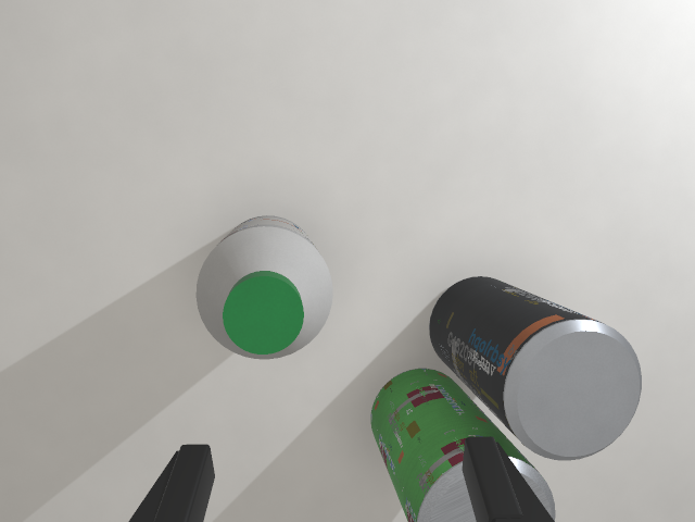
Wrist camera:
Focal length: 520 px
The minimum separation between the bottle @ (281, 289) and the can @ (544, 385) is 7.9 cm.
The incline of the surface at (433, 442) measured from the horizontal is 90°.
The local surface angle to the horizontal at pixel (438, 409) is 90°.
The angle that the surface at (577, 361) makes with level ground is 0°.
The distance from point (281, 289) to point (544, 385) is 12.3 cm.
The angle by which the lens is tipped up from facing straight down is 11°.
